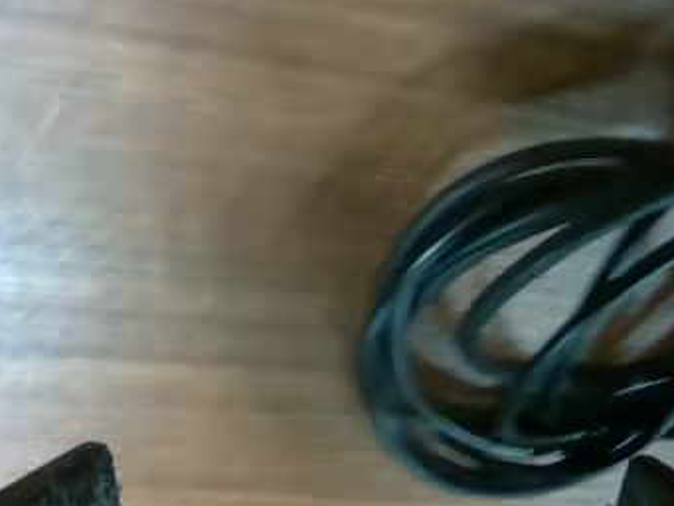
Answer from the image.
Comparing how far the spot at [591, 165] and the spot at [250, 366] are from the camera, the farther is the spot at [250, 366].
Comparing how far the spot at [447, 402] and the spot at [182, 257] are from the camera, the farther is the spot at [447, 402].
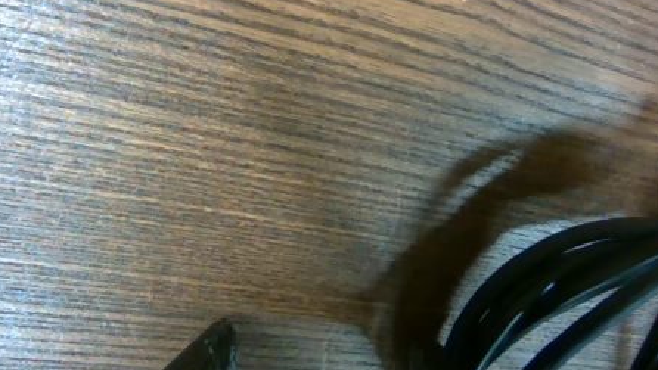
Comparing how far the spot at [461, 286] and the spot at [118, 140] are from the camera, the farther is the spot at [461, 286].
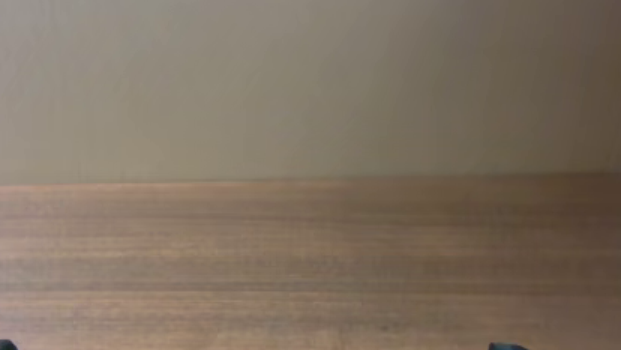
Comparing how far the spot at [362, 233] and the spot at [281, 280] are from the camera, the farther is the spot at [362, 233].
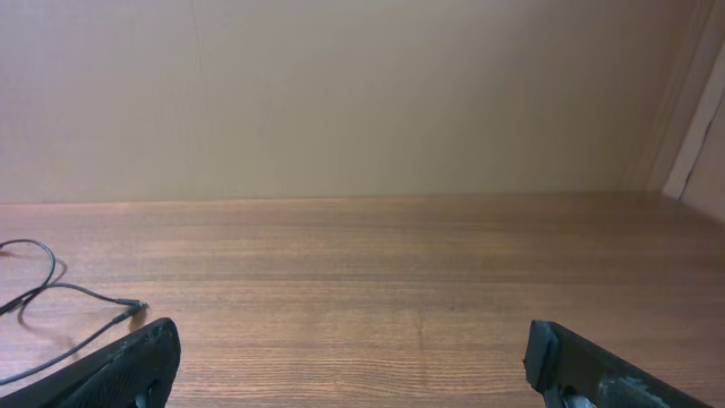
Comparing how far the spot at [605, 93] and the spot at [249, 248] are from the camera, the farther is the spot at [605, 93].
